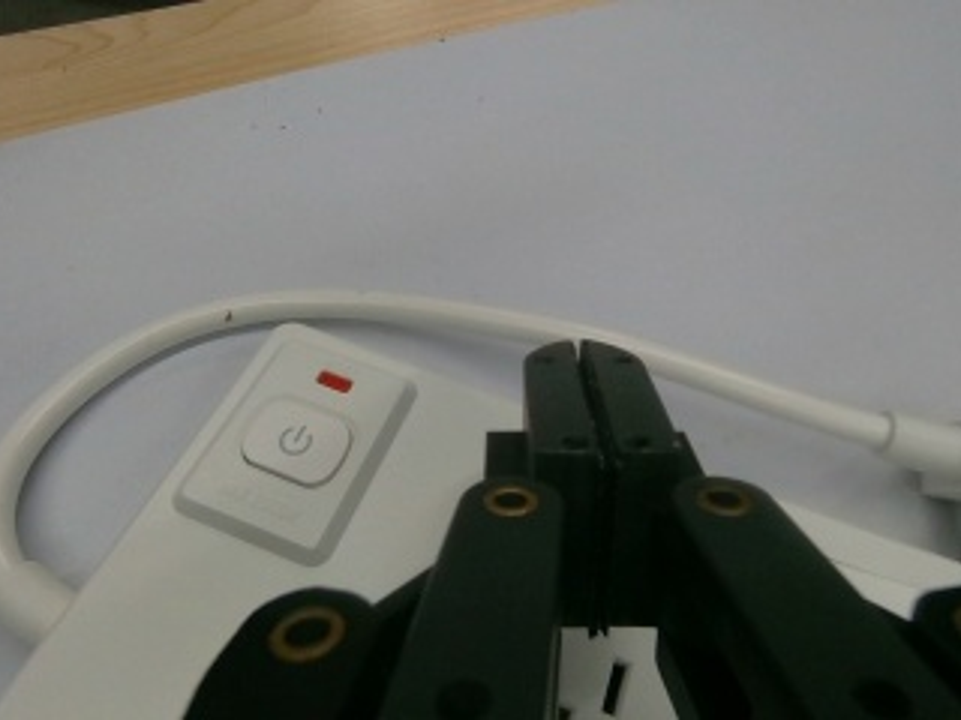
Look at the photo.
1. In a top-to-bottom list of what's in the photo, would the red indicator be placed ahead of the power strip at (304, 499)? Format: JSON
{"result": "yes"}
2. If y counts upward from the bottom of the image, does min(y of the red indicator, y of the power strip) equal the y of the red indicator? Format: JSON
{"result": "no"}
